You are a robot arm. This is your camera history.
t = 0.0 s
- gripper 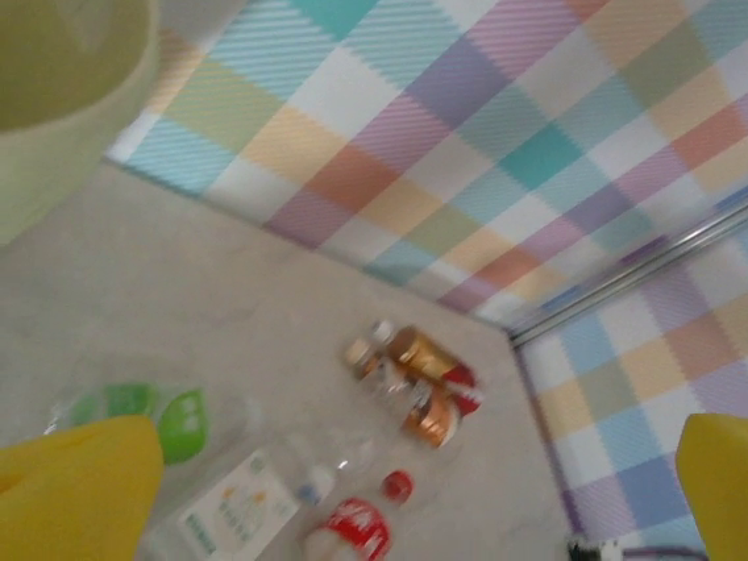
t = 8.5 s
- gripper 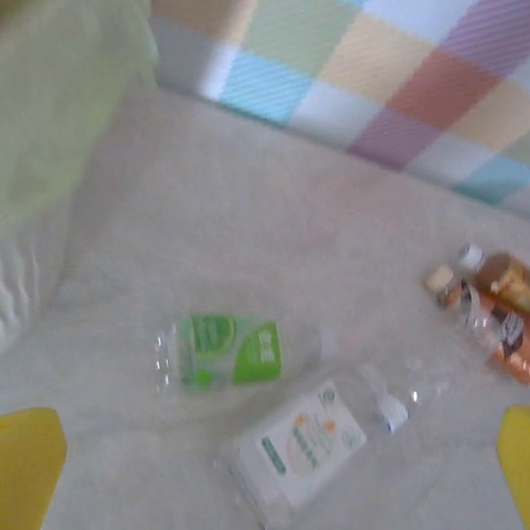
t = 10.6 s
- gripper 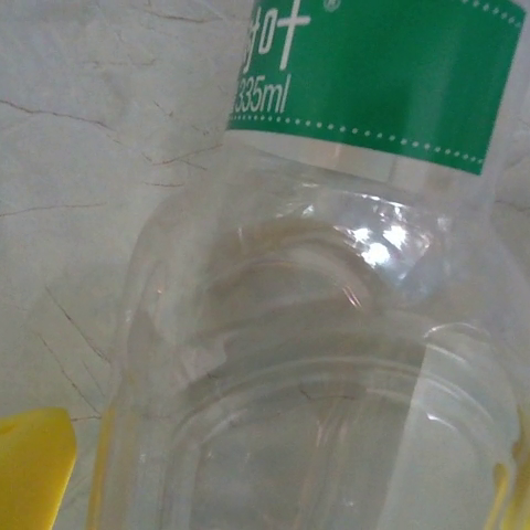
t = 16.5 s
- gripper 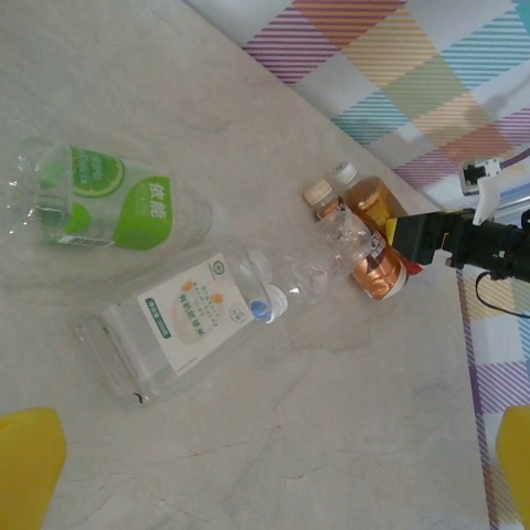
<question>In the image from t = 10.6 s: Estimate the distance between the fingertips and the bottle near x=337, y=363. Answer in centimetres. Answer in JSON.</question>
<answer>{"result_cm": 2.1}</answer>
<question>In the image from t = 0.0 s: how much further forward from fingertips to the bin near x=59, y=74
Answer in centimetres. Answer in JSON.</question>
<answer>{"result_cm": 20.2}</answer>
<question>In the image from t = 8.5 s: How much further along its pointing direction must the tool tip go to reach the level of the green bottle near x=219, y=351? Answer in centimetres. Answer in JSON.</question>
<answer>{"result_cm": 20.7}</answer>
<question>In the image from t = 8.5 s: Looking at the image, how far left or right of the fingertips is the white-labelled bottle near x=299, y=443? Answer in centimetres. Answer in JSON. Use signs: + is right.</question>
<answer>{"right_cm": 1.8}</answer>
